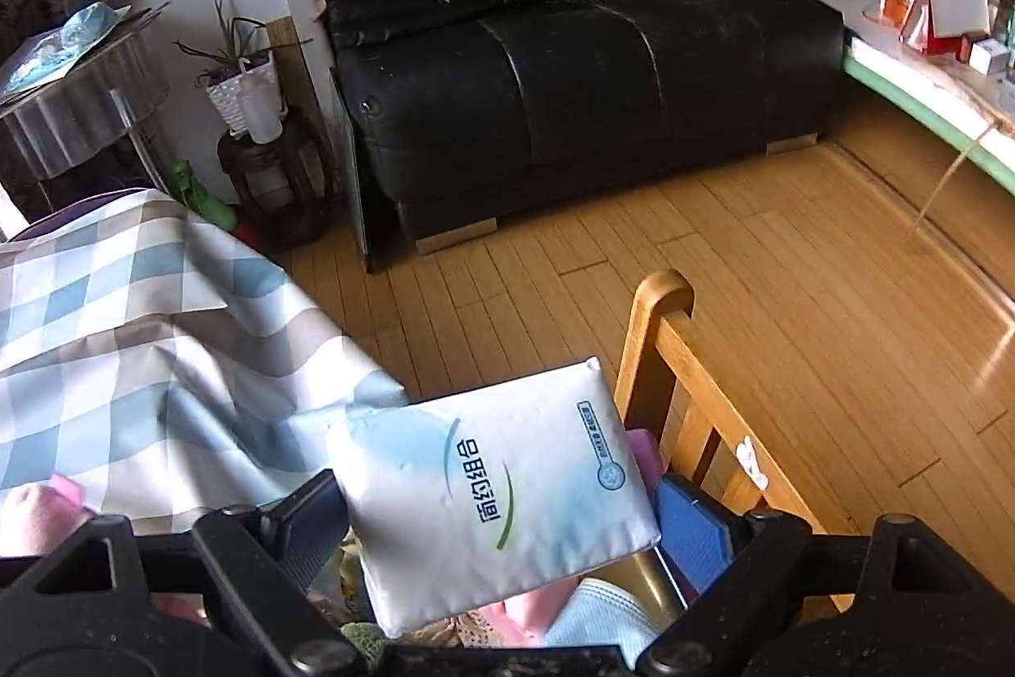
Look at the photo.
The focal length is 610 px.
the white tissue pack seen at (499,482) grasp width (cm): 6.2
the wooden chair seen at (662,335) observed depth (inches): 12.8
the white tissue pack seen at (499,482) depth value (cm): 12.4
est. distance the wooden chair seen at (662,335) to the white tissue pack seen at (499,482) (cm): 22.2
